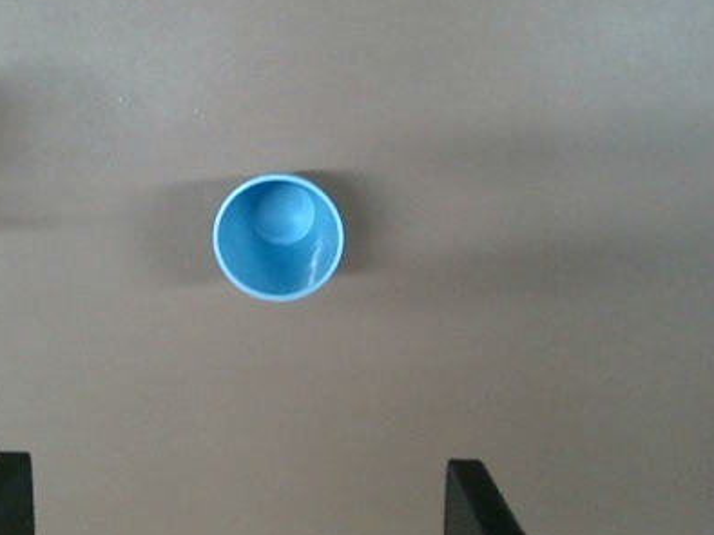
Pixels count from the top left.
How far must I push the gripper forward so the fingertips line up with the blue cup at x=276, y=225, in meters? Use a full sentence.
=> Along the gripper's pointing direction, the blue cup at x=276, y=225 lies ahead of the fingertips by 0.368 m.
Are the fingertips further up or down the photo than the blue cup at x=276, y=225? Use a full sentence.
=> In the photo, the fingertips appear further down.
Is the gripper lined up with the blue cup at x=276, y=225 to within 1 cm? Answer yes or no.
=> no
